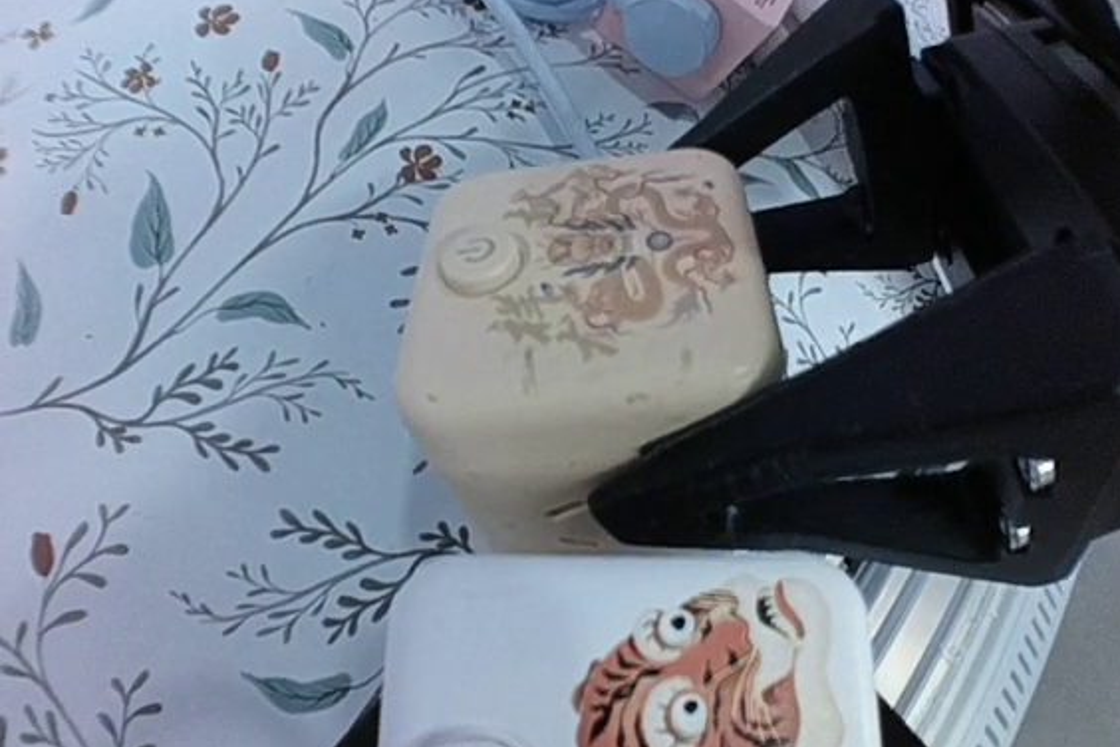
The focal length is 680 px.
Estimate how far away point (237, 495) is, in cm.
15.5
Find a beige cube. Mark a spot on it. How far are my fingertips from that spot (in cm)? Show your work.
Where the fingertips would meet: at (631, 714), depth ≈ 9.3 cm
Beige cube: at (592, 308), depth ≈ 9.5 cm
Ahead = object depth - fingertip depth = 9.5 - 9.3 = 0.2 cm
Right of the fingertips ≈ -0.5 cm
Down from the fingertips ≈ -6.0 cm
Distance = √(ahead² + right² + down²) = √(0.2² + (-0.5)² + (-6.0)²) = 6.0 cm
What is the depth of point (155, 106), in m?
0.170
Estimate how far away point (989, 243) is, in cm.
11.9
